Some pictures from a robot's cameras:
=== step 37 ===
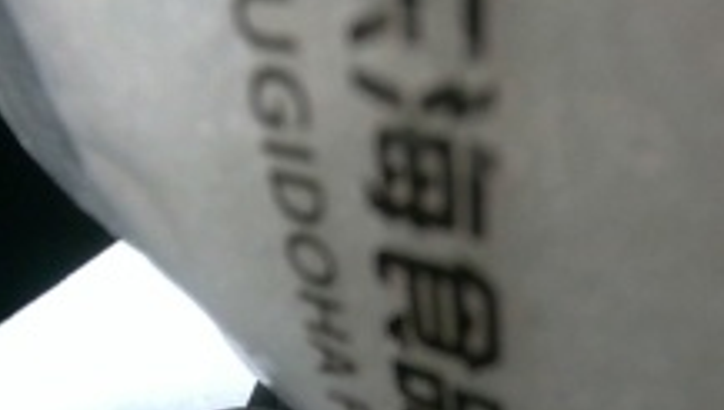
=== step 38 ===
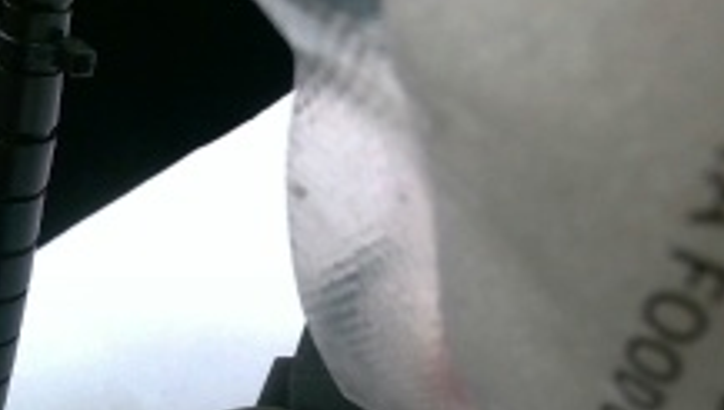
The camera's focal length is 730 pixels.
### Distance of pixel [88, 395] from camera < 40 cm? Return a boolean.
true

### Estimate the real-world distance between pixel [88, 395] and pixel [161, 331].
3.8 cm

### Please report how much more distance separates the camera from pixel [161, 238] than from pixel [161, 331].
5.0 cm

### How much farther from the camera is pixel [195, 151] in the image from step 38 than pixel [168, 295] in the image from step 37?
7.9 cm

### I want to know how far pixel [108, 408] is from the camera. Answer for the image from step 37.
29.5 cm

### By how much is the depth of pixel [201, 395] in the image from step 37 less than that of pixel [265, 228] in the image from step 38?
6.9 cm

